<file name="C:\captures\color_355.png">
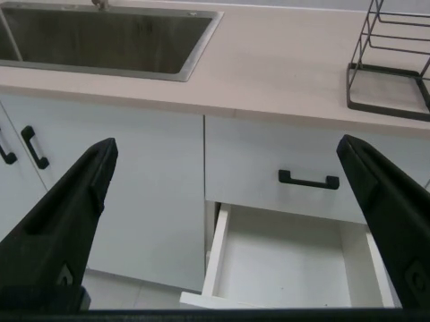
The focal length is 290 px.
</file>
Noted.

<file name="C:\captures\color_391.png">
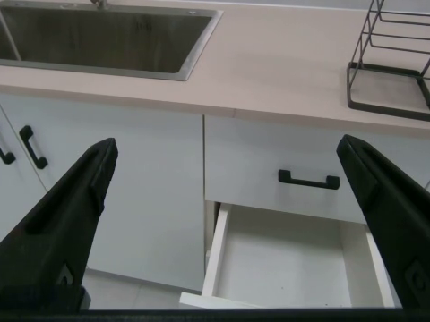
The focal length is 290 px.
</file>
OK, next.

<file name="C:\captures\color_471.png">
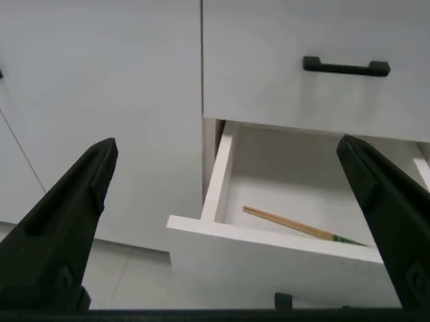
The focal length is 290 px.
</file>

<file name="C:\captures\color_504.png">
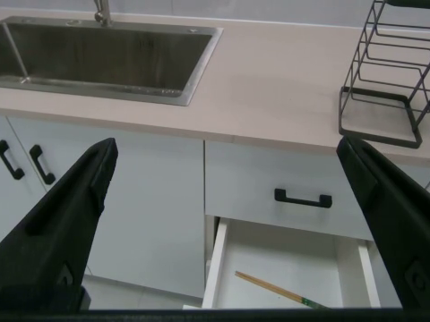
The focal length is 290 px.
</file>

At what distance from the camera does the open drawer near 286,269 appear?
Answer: 72.4 cm
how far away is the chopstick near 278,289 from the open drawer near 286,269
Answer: 5.6 cm
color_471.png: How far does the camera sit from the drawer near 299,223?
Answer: 52.3 cm
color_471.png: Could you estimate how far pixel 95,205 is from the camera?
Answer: 10.5 cm
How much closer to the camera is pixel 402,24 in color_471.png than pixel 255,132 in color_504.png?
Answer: 12.5 cm
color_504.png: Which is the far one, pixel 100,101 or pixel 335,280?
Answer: Pixel 335,280
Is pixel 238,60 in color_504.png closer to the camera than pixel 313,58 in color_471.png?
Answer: No
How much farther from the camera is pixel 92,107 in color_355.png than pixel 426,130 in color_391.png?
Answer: 8.6 cm
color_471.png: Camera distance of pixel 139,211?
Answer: 64.2 cm
